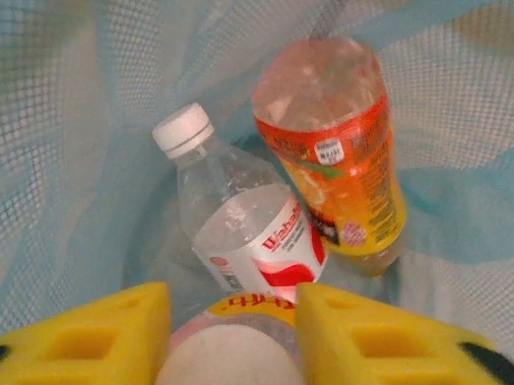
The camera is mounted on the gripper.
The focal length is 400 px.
Query: Suppose a person claims the white-capped bottle located at [251, 233] is farther from the lens than the pale pink bottle located at [231, 359]. Is that person right or wrong?
Result: Right.
Query: Which way would a fan aimed from the pale pink bottle located at [231, 359] at the orange-labelled bottle located at [336, 162] push the air, left or right as seen by the camera?
Result: Right.
Query: Which way should I slide the picture under the crop box to centre the orange-labelled bottle located at [336, 162], left or right?
Result: Left.
Query: In OpenGL-style texture coordinates with v = 0 at the bottom of the image, which has the greater v, the orange-labelled bottle located at [336, 162] or the pale pink bottle located at [231, 359]?
Result: The orange-labelled bottle.
